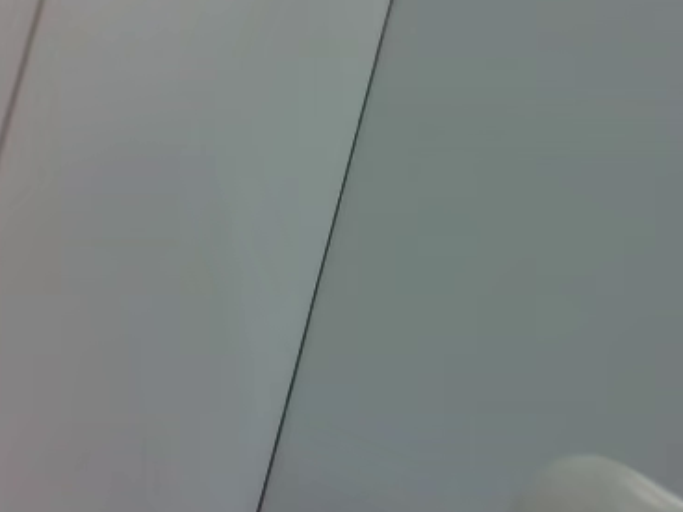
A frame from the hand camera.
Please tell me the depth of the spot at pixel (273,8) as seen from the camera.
~73.6 cm
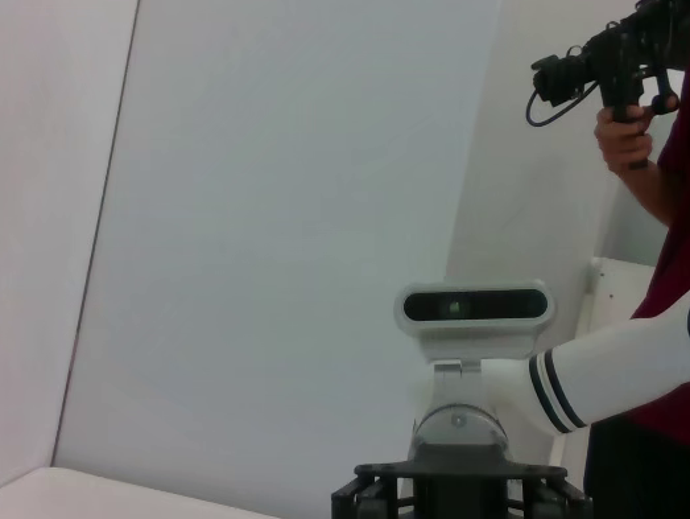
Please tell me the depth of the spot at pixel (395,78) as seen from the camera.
~85.8 cm
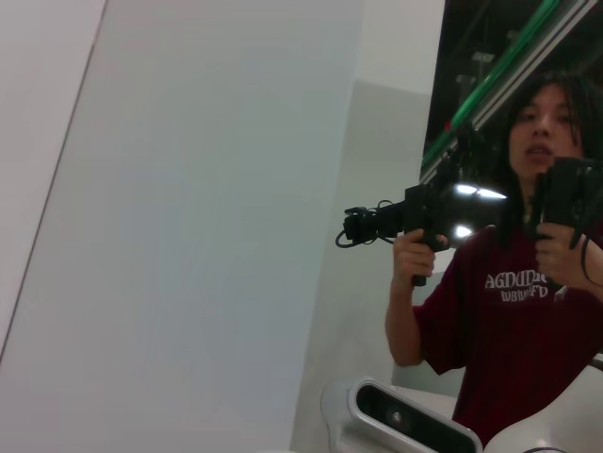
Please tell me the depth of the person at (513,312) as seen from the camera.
~97.3 cm
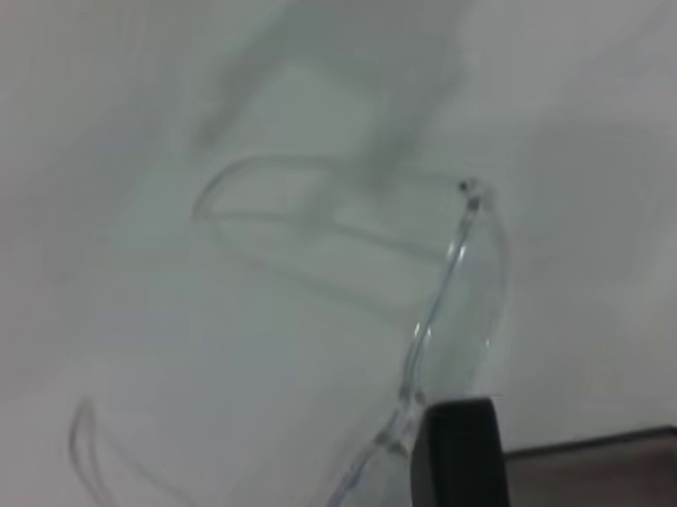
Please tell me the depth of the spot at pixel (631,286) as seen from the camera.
~33.4 cm
